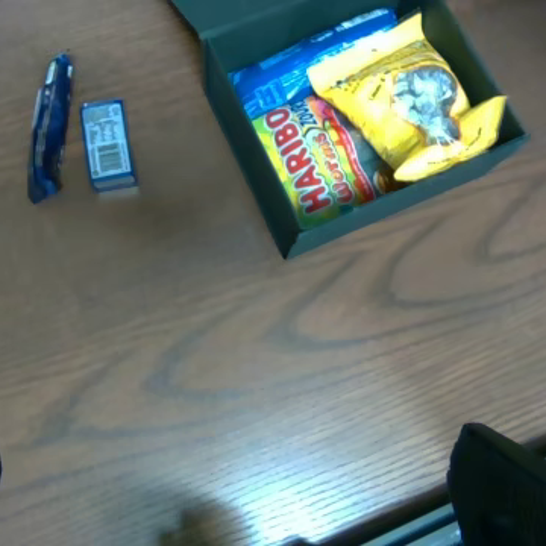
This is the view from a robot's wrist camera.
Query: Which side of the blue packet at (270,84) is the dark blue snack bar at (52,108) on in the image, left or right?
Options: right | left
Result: left
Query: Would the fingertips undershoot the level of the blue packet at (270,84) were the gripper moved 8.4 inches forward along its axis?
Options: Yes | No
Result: Yes
